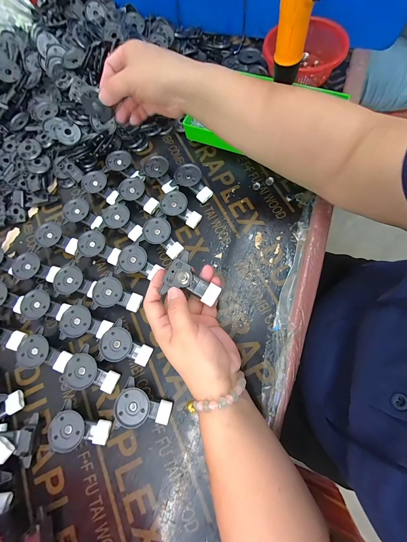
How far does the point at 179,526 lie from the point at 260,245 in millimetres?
366

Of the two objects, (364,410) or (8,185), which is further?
(8,185)

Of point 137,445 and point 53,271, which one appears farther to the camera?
point 53,271

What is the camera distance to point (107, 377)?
0.315 m

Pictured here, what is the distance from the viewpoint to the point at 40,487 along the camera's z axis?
0.289 m

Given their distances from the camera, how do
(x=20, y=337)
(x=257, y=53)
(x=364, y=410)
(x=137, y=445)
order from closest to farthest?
(x=364, y=410) → (x=137, y=445) → (x=20, y=337) → (x=257, y=53)

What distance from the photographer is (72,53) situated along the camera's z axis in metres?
0.425

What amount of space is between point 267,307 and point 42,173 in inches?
17.82

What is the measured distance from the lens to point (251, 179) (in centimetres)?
40.7

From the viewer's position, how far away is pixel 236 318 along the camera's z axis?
340 mm

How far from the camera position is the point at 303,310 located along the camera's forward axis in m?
0.327

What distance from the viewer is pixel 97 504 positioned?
0.923 feet

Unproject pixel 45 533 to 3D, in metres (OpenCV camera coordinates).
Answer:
(-0.177, 0.295, 0.264)

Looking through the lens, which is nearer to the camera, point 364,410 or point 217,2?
point 364,410

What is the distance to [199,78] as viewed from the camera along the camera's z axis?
10.53 inches

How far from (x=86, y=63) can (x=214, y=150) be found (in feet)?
0.895

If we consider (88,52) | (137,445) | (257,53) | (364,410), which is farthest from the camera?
(257,53)

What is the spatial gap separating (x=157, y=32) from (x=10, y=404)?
0.657 m

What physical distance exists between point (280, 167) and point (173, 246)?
18.9 centimetres

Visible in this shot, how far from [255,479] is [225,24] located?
30.61 inches

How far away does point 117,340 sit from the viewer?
1.047 feet

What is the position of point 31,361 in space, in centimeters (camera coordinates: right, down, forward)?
(-23.2, 12.1, 31.7)

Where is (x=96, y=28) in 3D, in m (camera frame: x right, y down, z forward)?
(-0.199, -0.450, 0.438)
